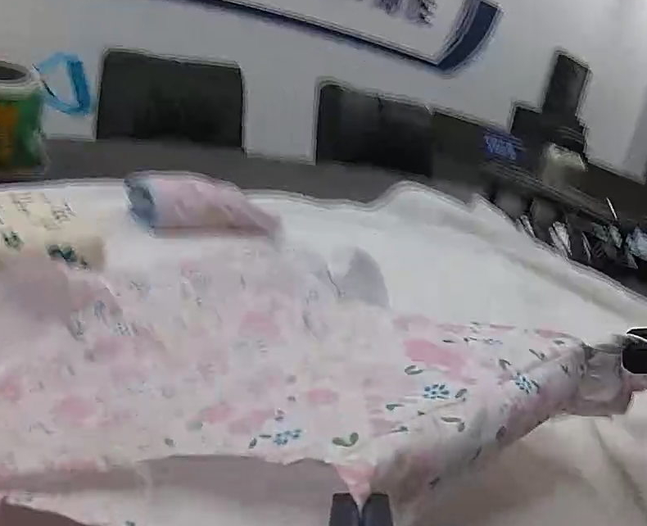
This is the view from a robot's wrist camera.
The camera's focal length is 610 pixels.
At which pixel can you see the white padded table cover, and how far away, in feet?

x=481, y=267, 2.7 feet

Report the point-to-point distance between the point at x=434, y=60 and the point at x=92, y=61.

That's roughly 6.5 feet.

